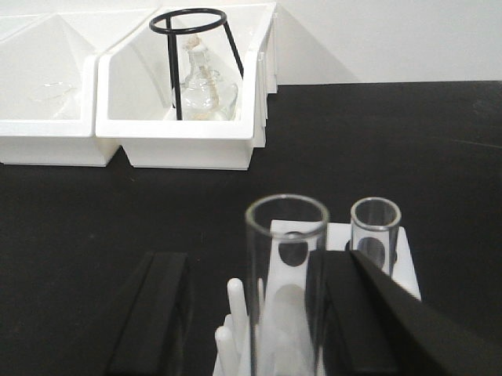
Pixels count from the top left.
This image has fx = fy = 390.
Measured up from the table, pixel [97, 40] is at 7.1cm.
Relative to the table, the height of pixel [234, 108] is 3.0cm.
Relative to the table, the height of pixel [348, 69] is 1.9cm.
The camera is 23.9cm above the table.
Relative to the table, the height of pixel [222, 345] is 6.9cm.
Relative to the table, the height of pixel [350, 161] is 0.0cm.
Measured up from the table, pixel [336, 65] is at 2.5cm.
